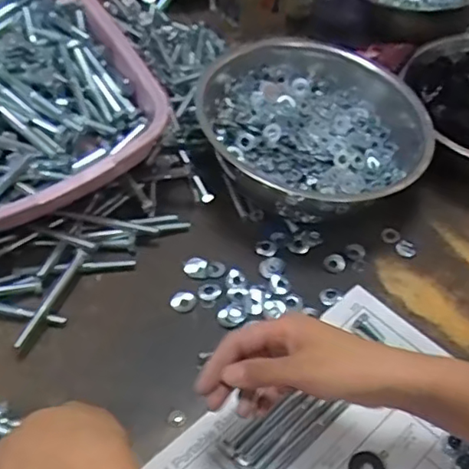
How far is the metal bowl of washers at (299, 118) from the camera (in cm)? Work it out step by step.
Opposite edges: (199, 126), (433, 127)
Physical size ≈ 26.0 cm
Size in the image = √((433 - 199)² + (127 - 126)²) = 234 px
Focal length ≈ 580 px
Depth = focal length · physical size / size in the image = 580 · 26.0 / 234 = 64.4 cm
